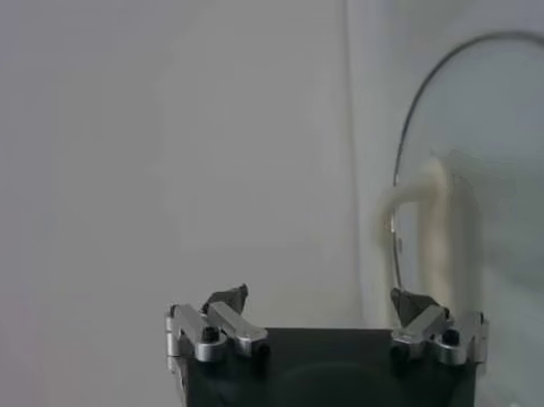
From the viewpoint of this photo, the lid at x=537, y=209 is 0.17 metres away.
The distance from the camera to point x=227, y=233 comes out to 0.56 metres.
Looking at point x=234, y=228 and point x=444, y=265, the one further back is point x=234, y=228.
The depth of point x=324, y=295 is 0.57 metres.
The direct distance between the lid at x=537, y=209 and point x=324, y=295 works out to 0.43 metres.
